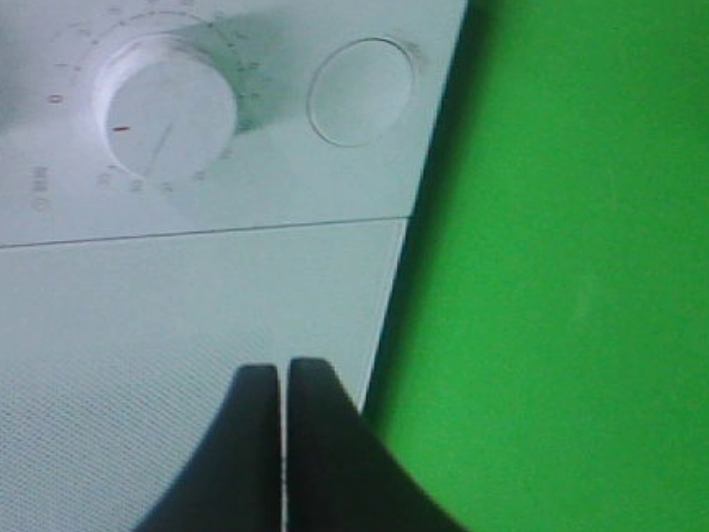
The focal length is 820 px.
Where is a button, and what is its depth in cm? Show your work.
Pixel: (361, 92)
Edges: (319, 133), (402, 50)
Size in pixels = sqrt((402 - 319)^2 + (133 - 50)^2) = 117 px
True size: about 3.5 cm
Distance from the camera = focal length * true size / size in pixels = 820 * 3.5 / 117 = 24.5 cm
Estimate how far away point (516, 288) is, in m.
0.240
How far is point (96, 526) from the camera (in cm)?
30.1
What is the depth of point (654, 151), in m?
0.194
